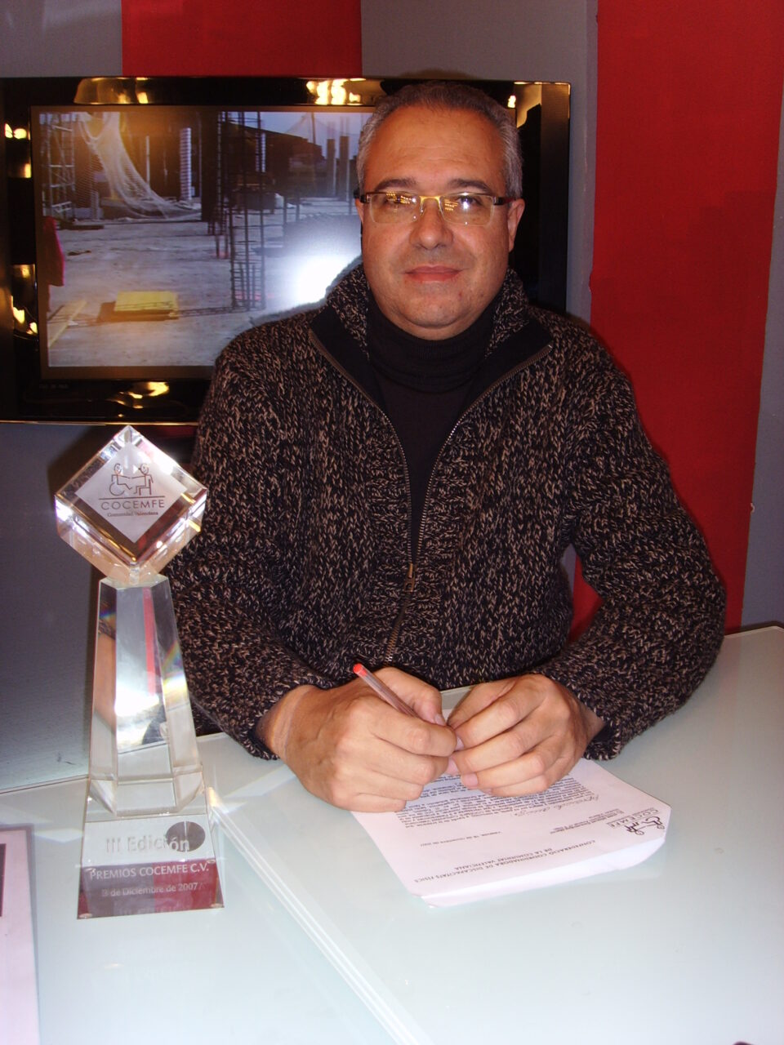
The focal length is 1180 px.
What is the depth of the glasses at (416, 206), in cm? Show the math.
Edge pixels: (356, 200), (513, 202)
Physical size: about 15.8 cm
Size in pixels = sqrt((513 - 356)^2 + (202 - 200)^2) = 157 px
Depth = focal length * physical size / size in pixels = 1180 * 15.8 / 157 = 118.8 cm
